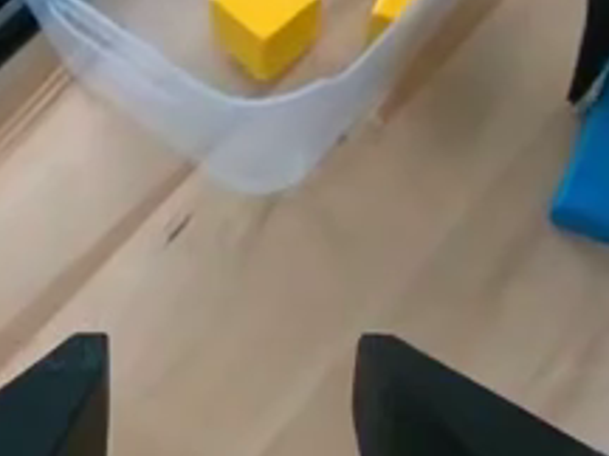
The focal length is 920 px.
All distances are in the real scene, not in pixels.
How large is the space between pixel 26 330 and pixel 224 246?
0.078 meters

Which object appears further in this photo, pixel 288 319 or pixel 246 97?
pixel 246 97

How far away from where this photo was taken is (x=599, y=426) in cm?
31.2

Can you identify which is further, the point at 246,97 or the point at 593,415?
the point at 246,97

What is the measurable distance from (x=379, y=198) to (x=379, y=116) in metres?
0.035

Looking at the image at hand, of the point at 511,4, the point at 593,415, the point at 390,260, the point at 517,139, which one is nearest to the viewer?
the point at 593,415

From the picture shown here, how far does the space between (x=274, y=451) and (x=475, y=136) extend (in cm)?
14.1

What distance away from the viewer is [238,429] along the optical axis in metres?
0.307

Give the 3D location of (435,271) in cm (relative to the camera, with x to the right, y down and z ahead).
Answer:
(4.5, 1.5, 33.3)

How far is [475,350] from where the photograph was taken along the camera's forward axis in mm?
321

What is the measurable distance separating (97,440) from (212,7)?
0.938 feet

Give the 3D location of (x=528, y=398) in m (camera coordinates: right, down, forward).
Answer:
(0.072, 0.056, 0.316)

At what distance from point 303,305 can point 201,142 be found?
68 millimetres

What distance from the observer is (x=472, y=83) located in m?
0.366

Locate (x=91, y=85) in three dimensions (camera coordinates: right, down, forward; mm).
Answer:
(-86, -57, 359)

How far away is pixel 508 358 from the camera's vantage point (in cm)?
32.1

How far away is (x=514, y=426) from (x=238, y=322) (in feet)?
0.795

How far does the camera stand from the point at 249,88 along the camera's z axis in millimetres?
362

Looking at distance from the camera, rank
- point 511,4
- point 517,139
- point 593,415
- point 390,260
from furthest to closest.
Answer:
point 511,4 → point 517,139 → point 390,260 → point 593,415

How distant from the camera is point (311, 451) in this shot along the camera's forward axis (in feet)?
1.001

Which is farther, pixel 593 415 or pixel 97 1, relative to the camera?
pixel 97 1

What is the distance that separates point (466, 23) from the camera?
37.7cm

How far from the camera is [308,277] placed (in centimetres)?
33.1
